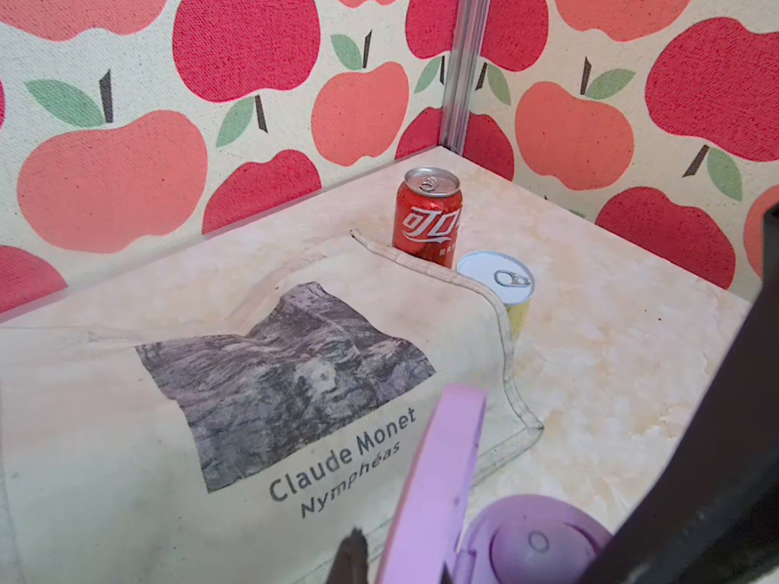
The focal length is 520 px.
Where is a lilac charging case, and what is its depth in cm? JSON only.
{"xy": [528, 548], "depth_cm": 10.3}
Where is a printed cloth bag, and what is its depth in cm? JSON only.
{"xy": [185, 455], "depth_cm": 28.1}
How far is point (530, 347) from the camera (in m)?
0.50
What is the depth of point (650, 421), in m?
0.45
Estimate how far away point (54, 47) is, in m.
0.45
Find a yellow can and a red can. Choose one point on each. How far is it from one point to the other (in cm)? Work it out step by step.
Yellow can: at (497, 270), depth: about 49.0 cm
Red can: at (425, 219), depth: about 48.6 cm
Gap across the image: about 8.2 cm
Depth gap = 49.0 - 48.6 = 0.4 cm
Total distance = sqrt(gap across the image^2 + depth gap^2) = sqrt(8.2^2 + 0.4^2) = 8.2 cm
